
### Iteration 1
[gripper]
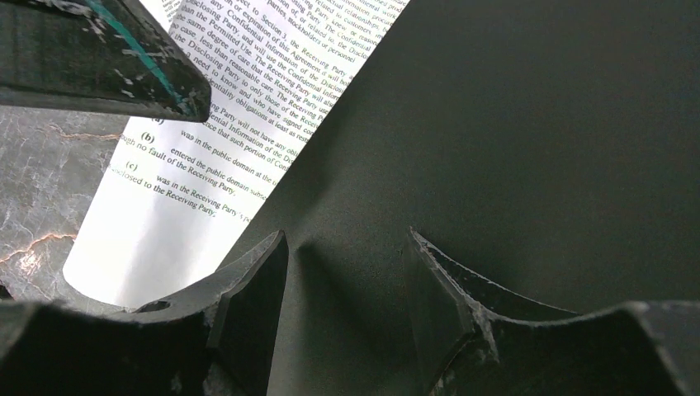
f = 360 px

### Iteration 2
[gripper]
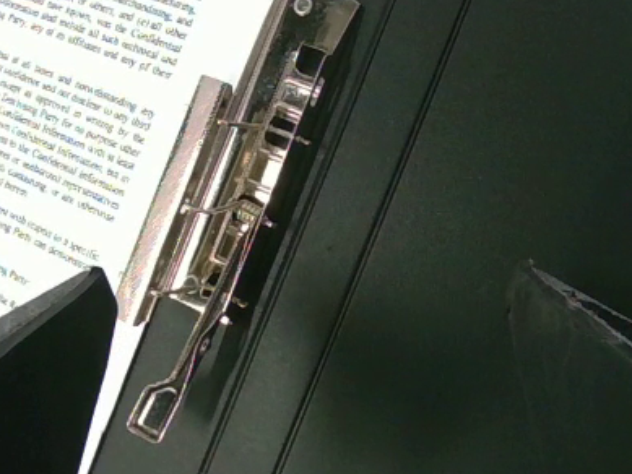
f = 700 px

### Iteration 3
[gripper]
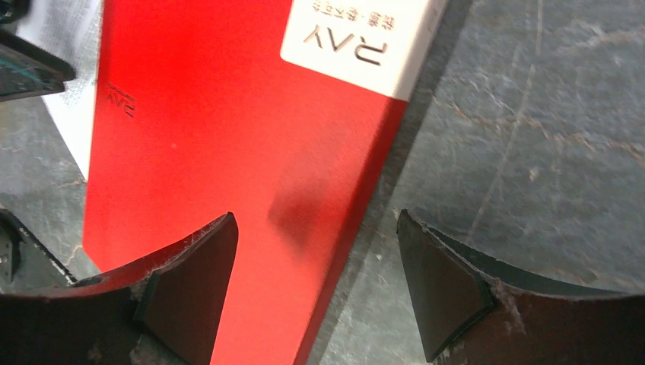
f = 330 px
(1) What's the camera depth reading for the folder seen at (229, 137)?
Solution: 17.7cm
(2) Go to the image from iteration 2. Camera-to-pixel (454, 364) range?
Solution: 18.1cm
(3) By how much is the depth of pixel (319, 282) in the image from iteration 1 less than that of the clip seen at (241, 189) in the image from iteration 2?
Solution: 3.9cm
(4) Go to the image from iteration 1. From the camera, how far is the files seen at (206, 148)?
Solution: 18.3cm
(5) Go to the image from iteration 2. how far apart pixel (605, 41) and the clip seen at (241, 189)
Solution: 10.2cm
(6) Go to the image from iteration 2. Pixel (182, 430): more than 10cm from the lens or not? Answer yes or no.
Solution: yes
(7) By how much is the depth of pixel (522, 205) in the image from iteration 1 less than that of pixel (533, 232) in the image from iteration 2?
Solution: 3.2cm
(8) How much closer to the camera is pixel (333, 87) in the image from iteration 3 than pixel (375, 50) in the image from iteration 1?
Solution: 3.6cm
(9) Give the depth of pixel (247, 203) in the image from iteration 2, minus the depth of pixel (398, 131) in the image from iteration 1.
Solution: 3.0cm
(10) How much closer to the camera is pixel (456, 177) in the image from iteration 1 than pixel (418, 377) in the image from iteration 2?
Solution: 3.1cm
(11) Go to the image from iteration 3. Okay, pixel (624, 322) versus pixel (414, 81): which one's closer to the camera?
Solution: pixel (624, 322)
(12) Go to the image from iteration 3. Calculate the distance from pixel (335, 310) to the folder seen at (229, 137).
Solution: 11.0cm
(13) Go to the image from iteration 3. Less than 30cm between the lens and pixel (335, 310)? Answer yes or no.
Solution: yes
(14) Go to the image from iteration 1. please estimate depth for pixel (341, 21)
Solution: 18.5cm
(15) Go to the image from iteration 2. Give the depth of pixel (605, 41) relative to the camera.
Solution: 17.4cm
